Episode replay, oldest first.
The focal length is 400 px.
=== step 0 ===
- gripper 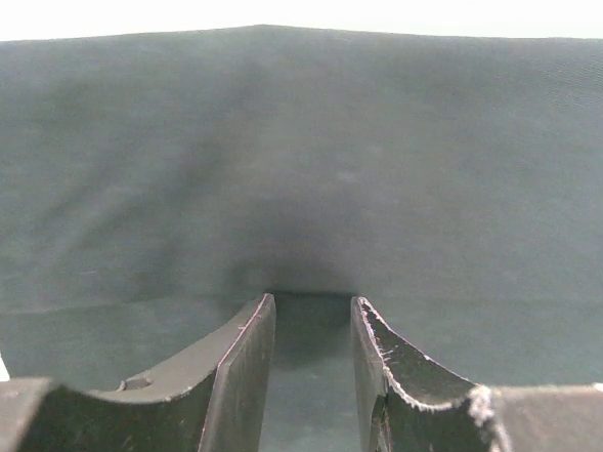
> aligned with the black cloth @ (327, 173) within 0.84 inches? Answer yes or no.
No
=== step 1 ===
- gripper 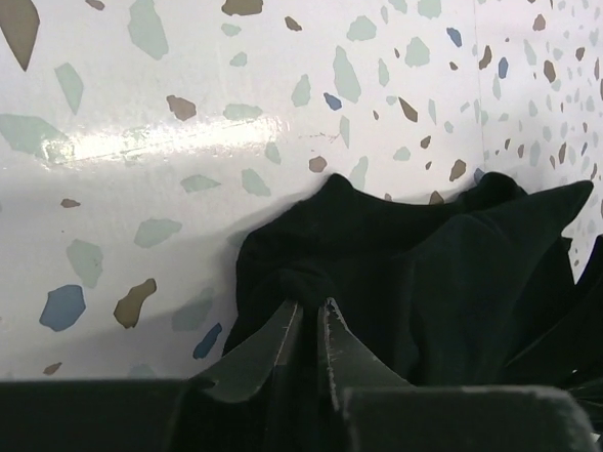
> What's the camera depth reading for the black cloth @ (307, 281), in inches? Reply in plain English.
Looks like 6.3 inches.
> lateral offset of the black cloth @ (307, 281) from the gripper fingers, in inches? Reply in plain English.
0.1 inches left, roughly.
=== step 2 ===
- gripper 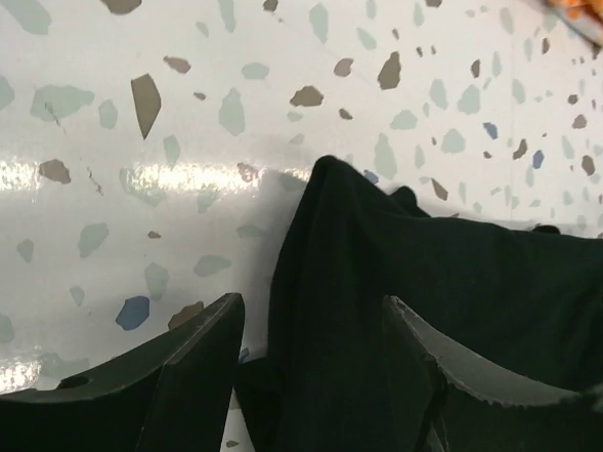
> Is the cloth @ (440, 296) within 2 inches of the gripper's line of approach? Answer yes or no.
No
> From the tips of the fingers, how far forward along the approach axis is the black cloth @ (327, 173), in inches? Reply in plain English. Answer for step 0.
It's 1.3 inches.
